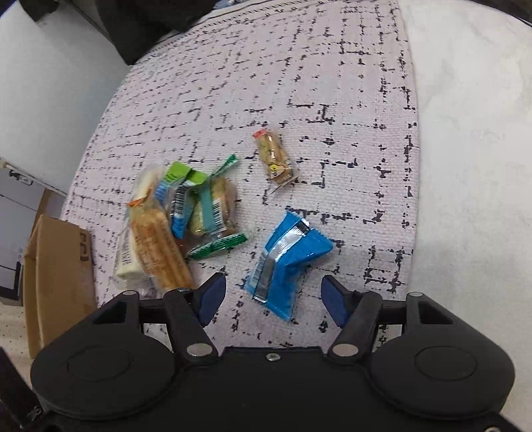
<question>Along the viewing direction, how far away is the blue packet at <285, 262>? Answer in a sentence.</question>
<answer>The image puts the blue packet at <285, 262> at a depth of 15.0 centimetres.</answer>
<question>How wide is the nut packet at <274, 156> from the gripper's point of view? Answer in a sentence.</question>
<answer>The span of the nut packet at <274, 156> from edge to edge is 2.1 centimetres.</answer>
